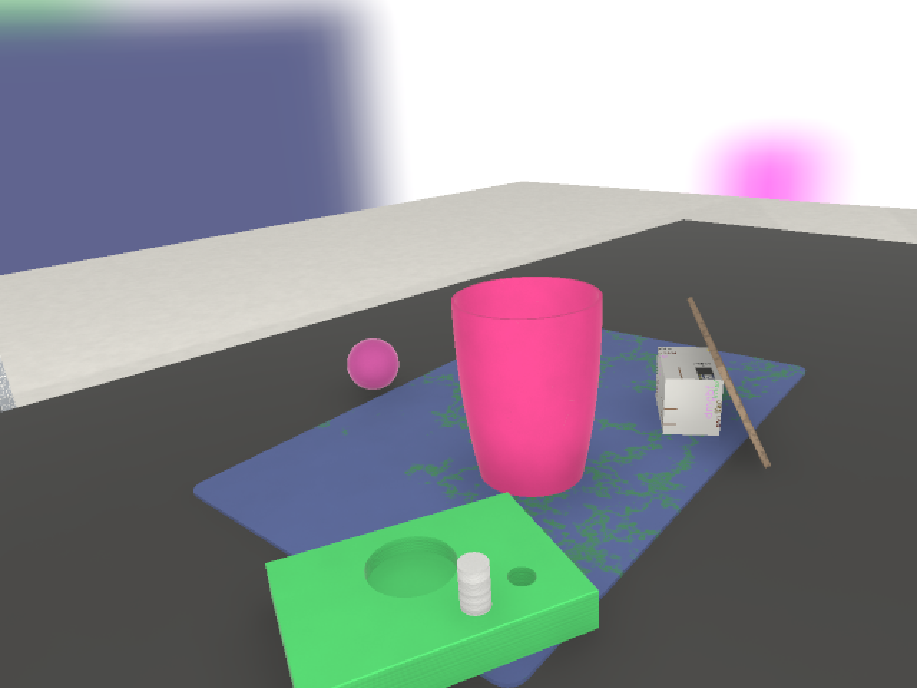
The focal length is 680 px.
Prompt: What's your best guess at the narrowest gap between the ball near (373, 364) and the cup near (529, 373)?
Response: 12.6 cm

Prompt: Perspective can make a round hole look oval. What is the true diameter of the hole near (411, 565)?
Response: 4.5 cm

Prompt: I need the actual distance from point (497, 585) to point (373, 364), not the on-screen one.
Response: 27.2 cm

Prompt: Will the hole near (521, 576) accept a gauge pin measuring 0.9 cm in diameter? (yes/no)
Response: yes

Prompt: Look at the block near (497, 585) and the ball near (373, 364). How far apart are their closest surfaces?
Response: 20.4 cm

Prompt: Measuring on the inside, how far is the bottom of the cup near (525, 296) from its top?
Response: 10.7 cm

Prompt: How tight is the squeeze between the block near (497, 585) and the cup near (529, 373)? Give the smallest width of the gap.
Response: 2.4 cm

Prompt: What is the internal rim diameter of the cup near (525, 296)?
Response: 8.4 cm

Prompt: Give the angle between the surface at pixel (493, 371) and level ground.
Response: 88°

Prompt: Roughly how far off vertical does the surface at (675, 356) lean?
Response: 90°

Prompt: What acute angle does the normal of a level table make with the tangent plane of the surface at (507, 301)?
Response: 1°

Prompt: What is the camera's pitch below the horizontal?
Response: 20°

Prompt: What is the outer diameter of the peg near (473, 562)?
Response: 1.4 cm

